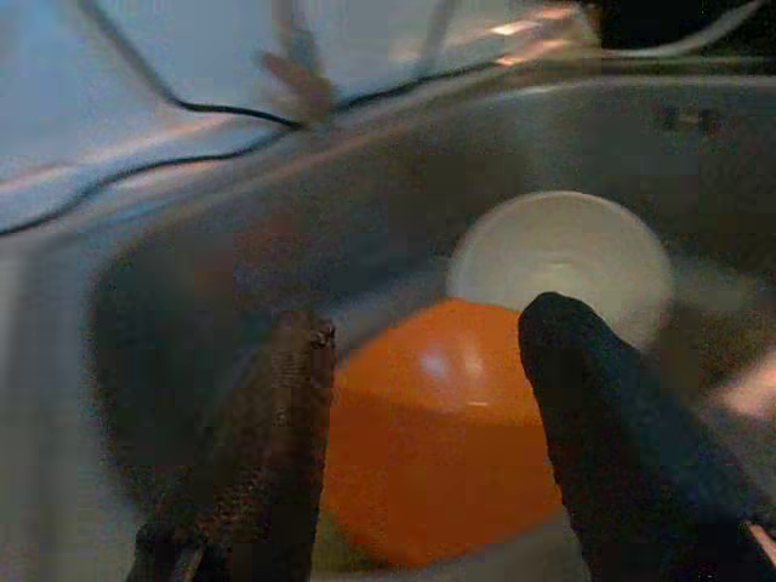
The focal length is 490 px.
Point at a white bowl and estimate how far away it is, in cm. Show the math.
Position in the image: (570, 243)
Edge pixels: (469, 231), (672, 287)
Apparent span = sqrt((672 - 469)^2 + (287 - 231)^2) = 211 px
True span ≈ 16.8 cm
Depth = focal length * true span / apparent span = 490 * 16.8 / 211 = 39.0 cm
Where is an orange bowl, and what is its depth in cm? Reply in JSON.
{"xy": [454, 375], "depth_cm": 34.9}
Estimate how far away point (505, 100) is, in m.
0.491
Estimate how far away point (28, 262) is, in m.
0.335
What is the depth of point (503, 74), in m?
0.538
